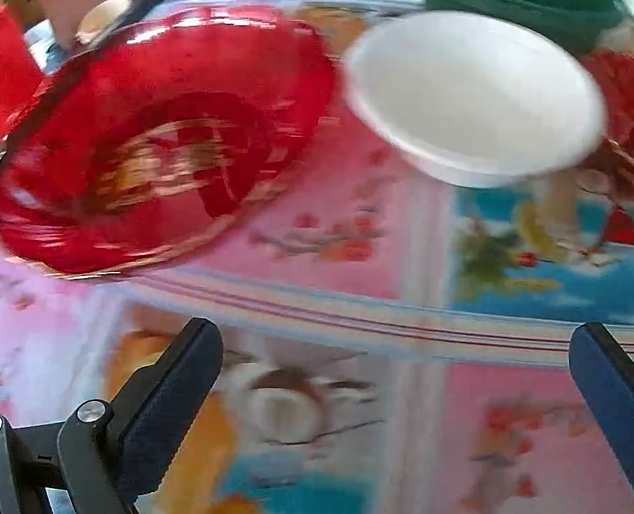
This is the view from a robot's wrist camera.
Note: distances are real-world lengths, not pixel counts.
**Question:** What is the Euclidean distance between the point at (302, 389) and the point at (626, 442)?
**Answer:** About 115 mm

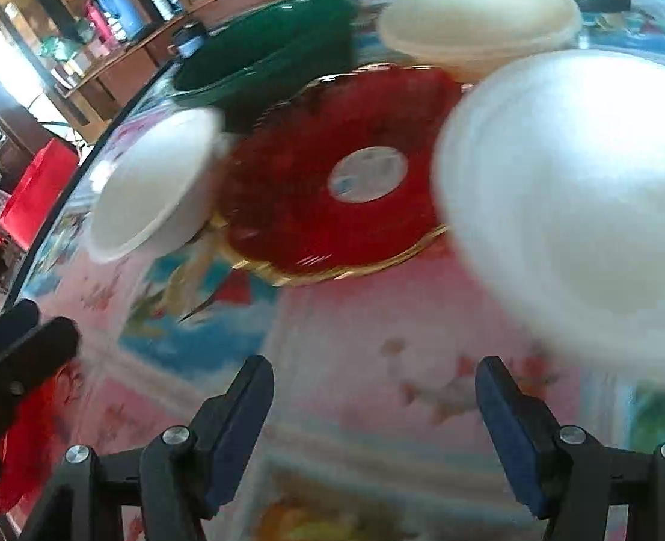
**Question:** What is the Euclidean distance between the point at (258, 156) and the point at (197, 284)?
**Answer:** About 92 mm

